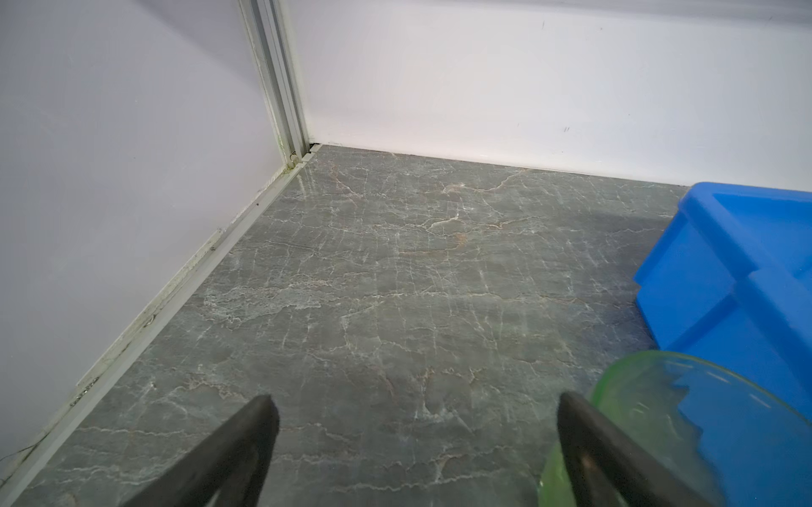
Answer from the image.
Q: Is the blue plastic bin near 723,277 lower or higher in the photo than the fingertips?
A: higher
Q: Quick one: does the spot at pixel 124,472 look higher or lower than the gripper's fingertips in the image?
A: lower
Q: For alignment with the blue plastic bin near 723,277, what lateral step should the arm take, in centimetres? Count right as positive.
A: +17.4
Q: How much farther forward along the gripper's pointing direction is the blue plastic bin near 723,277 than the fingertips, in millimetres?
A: 70
